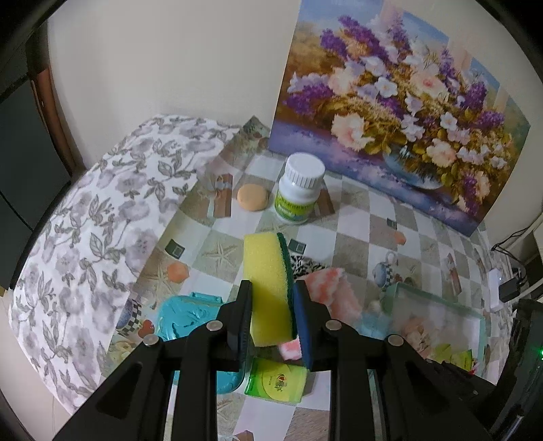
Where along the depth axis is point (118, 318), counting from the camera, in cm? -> Looks like 20.8 centimeters.
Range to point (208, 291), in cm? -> Its depth is about 25.3 centimeters.
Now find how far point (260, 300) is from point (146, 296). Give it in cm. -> Best guess: 18.8 centimeters.
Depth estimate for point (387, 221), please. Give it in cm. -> Somewhere near 35.5 centimeters.
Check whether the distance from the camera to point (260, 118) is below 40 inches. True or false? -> True
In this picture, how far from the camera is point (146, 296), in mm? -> About 224 millimeters.
